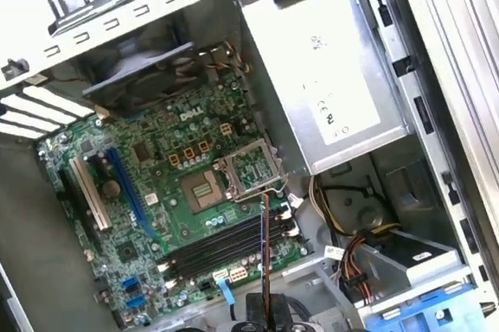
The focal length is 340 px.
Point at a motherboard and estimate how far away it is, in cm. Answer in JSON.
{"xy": [159, 186], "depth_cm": 39.3}
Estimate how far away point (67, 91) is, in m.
0.30
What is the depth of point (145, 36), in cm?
24.3
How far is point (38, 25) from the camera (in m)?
0.39
